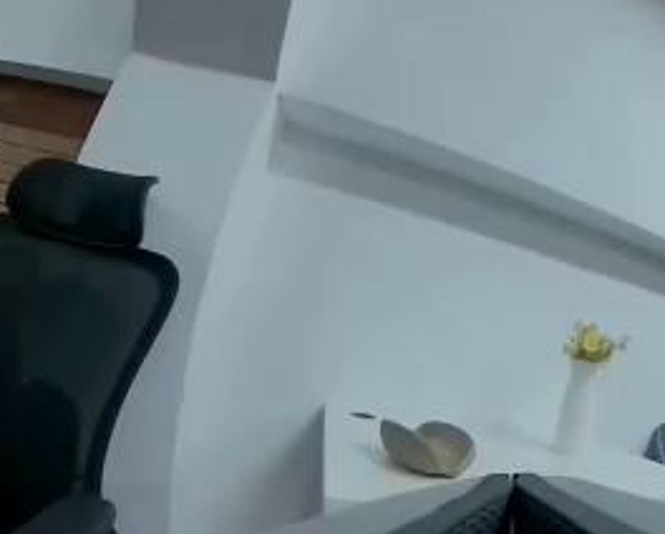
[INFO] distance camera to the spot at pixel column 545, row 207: 43.7 inches
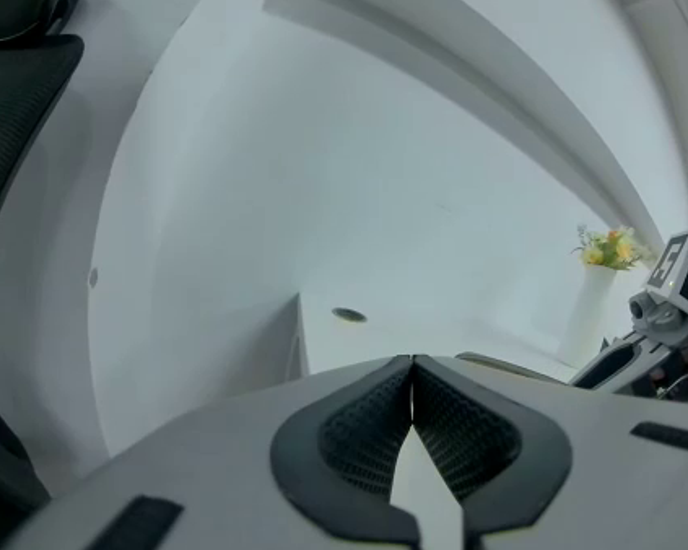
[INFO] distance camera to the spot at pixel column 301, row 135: 18.7 inches
